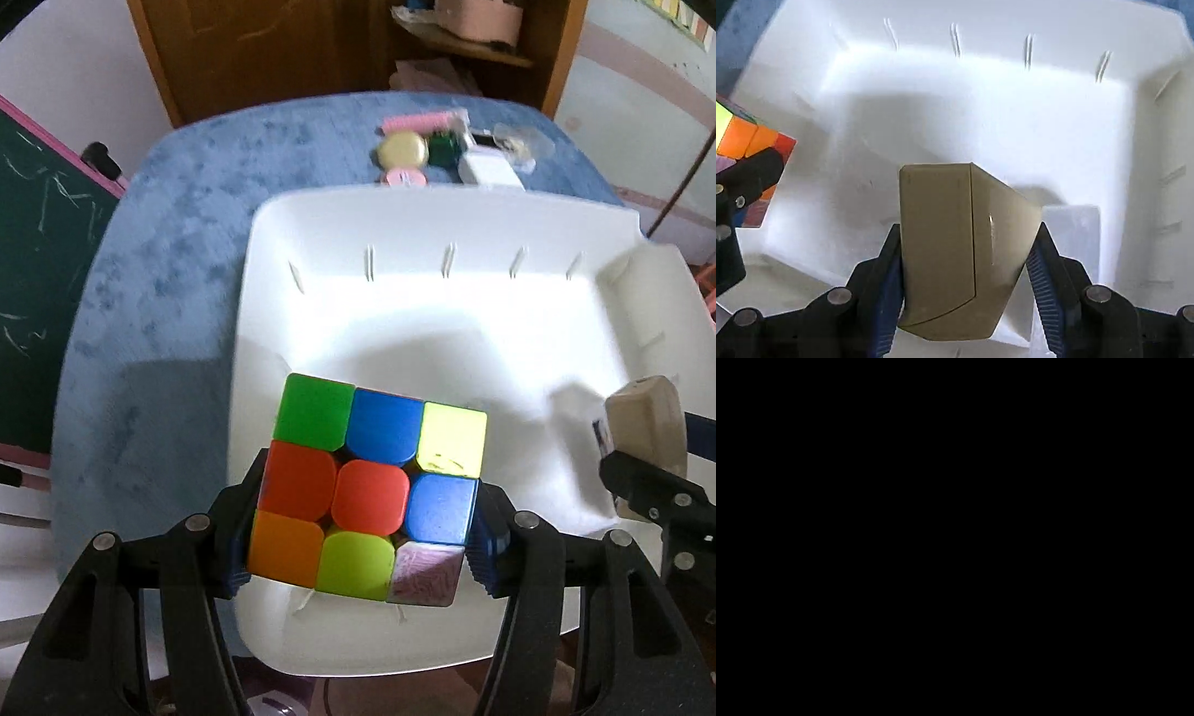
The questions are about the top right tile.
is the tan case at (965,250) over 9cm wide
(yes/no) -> no
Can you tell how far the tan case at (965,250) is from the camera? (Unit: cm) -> roughly 9.2cm
